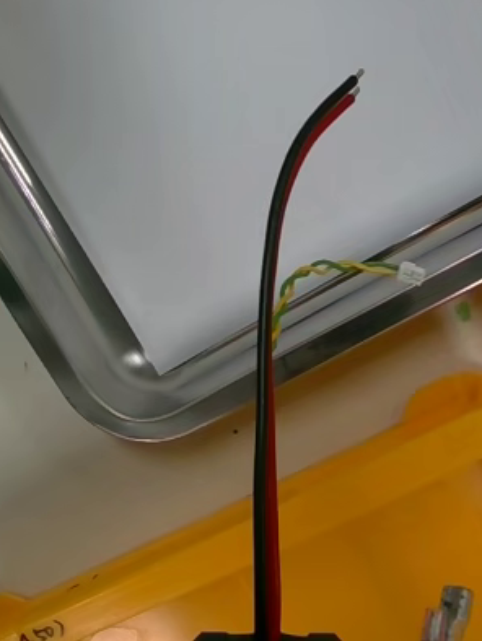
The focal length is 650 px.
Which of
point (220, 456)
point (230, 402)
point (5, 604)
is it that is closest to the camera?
point (230, 402)

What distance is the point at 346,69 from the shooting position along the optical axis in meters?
0.247

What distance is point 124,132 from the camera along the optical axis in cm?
26.5

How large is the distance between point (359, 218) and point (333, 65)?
0.059 metres

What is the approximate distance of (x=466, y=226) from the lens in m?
0.246

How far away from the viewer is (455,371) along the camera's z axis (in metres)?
0.269

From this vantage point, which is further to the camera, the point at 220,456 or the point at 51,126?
the point at 220,456

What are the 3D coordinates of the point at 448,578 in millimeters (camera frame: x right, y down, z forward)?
(95, 118, 284)

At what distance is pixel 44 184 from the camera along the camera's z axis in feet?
0.903

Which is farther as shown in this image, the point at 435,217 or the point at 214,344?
the point at 214,344

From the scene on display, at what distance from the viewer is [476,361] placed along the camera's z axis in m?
0.267

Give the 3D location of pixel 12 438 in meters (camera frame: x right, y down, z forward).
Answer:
(-0.108, 0.056, 0.306)

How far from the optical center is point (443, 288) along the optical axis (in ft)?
0.760

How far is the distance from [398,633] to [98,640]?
0.482 feet

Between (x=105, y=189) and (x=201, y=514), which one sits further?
(x=201, y=514)

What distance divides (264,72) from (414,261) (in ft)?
0.308

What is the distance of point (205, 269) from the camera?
0.271 metres

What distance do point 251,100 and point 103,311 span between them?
10.7 cm

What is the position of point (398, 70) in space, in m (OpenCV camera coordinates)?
(0.060, -0.095, 0.244)

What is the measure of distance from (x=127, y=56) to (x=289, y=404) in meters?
0.158

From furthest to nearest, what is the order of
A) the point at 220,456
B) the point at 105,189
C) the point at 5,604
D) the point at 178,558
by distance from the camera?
the point at 5,604
the point at 220,456
the point at 105,189
the point at 178,558

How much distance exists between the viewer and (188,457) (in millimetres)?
295

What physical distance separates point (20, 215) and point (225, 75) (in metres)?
0.101
